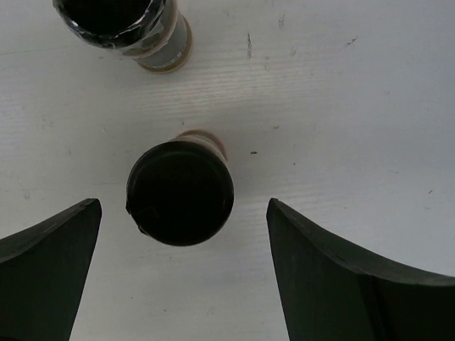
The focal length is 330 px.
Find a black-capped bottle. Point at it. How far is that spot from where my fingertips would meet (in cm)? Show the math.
Where the fingertips would meet: at (182, 208), depth ≈ 14.9 cm
Black-capped bottle: at (180, 194), depth ≈ 12.1 cm
Forward = object depth - fingertip depth = 12.1 - 14.9 = -2.8 cm
Right of the fingertips ≈ 0.0 cm
Down from the fingertips ≈ -0.8 cm
Straight-line distance = √(forward² + right² + down²) = √((-2.8)² + 0.0² + (-0.8)²) = 2.9 cm
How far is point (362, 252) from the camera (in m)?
0.089
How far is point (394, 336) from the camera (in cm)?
5.8
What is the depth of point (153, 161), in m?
0.121
